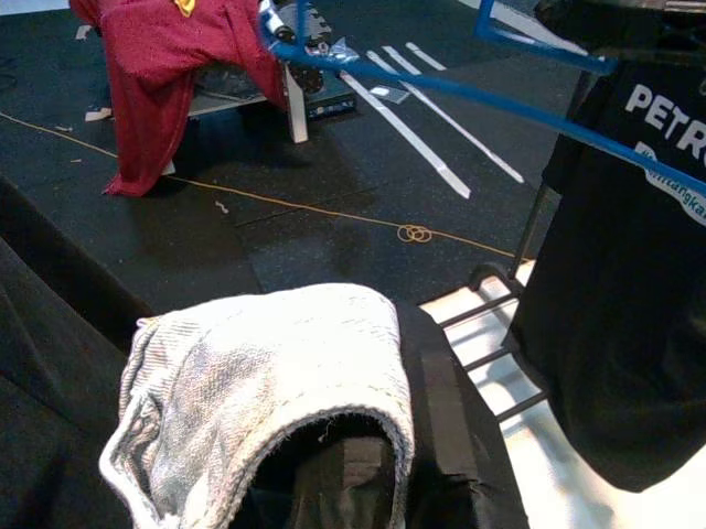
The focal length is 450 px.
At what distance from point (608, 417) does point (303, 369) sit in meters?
0.78

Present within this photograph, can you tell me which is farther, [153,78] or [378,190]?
[378,190]

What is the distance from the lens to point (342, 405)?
0.194 feet

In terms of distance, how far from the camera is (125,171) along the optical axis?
1.26 metres

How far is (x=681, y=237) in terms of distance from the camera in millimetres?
538

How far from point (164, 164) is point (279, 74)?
39.1cm

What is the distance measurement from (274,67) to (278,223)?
15.64 inches

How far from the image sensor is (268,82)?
1.14 m

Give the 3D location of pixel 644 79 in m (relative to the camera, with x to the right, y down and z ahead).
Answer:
(0.361, -0.233, 0.561)

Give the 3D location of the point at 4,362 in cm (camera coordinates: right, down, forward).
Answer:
(-17.5, 4.8, 22.2)

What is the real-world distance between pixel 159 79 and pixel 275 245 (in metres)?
0.48

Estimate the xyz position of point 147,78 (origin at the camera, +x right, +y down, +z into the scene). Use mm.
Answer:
(-491, -436, 1042)

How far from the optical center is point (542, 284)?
775 millimetres

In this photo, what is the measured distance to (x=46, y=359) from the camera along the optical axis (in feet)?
0.84

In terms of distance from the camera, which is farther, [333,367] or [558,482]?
[558,482]

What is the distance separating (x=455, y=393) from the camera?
0.07m

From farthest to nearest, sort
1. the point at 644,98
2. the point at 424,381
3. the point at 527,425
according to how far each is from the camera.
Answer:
the point at 527,425, the point at 644,98, the point at 424,381

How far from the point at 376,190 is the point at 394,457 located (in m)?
1.29

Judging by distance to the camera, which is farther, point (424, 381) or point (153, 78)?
point (153, 78)

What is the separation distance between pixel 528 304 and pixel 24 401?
0.77 m

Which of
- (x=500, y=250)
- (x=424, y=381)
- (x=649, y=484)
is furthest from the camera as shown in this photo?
(x=500, y=250)

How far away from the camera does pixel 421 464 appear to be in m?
0.06

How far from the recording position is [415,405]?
6.5 centimetres
